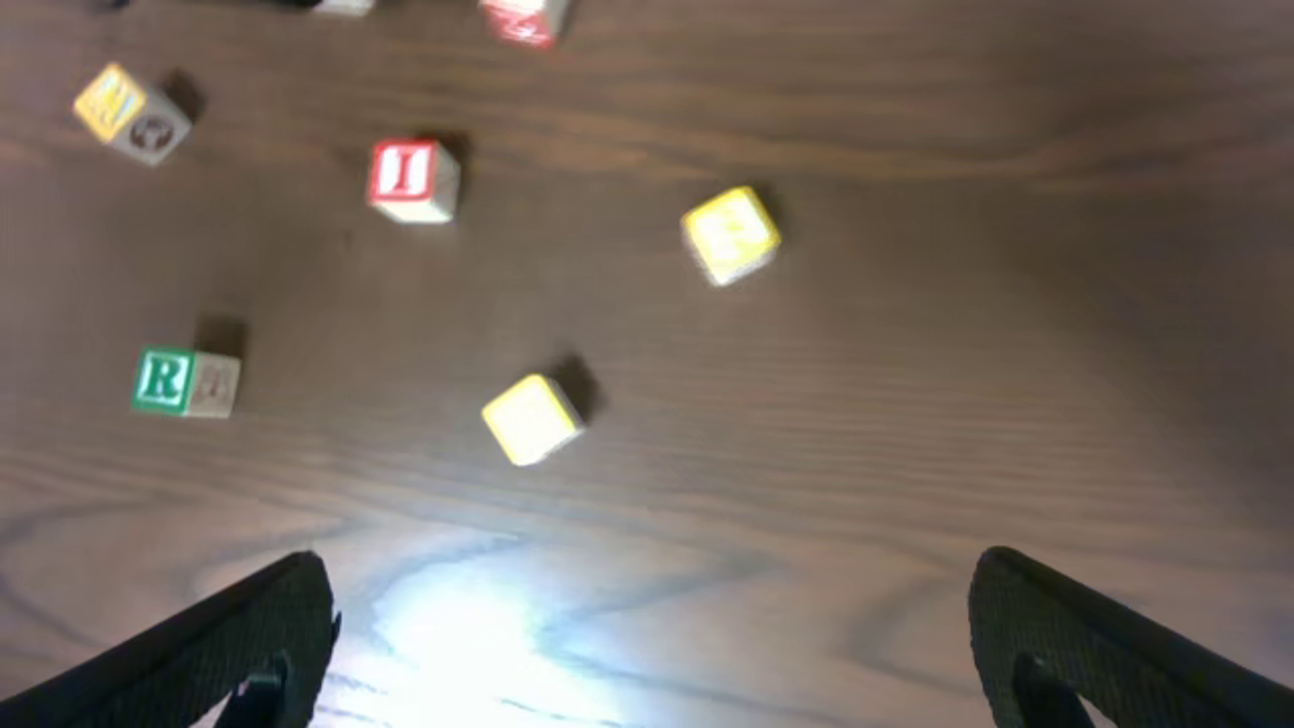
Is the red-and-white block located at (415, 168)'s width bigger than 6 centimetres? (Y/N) N
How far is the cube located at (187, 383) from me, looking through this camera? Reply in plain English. The z-distance from the camera to the cube located at (187, 383) is 30.6 centimetres.
